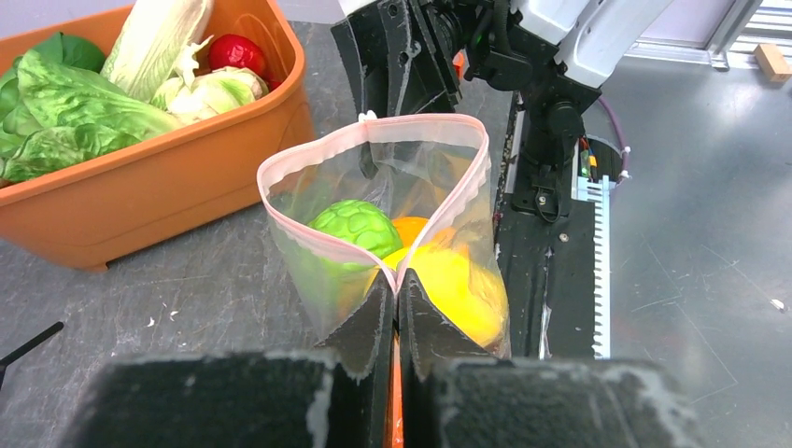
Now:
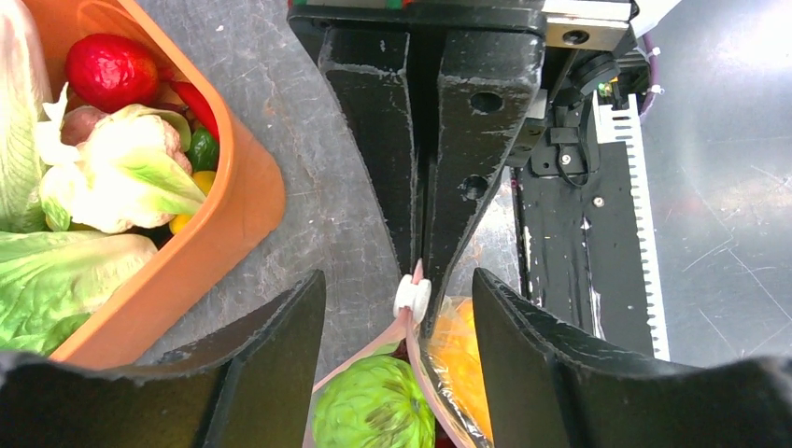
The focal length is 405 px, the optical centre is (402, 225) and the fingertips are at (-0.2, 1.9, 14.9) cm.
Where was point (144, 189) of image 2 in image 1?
[224, 96]
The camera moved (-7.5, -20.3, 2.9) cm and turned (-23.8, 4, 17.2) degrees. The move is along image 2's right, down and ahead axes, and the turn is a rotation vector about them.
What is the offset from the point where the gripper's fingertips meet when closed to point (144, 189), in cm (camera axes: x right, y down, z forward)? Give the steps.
Match in image 1: (224, 96)
Lens distortion: small
Corrected for the turn = (224, 96) rotated by (23.8, -4, -17.2) degrees = (73, -51)
Disparity in y = -51 - 189 = -240 px
Pixels from centre = -51 - 225 = -276 px
Depth = (focal length * move down - pixels from centre * move ahead) / disparity = (405 * (-20.3) - (-276) * 2.9) / (-240) = (-8221.5 - (-800.4)) / (-240) = -7421.1 / (-240) = 30.9 cm
Right of the camera ~ -19.9 cm
Down from the camera ~ -2.8 cm
Offset = (right, down, depth) - fingertips = (-19.9, -2.8, 30.9) - (-0.2, 1.9, 14.9) = (-19.7, -4.7, 16.0) cm
Between the fingers? no
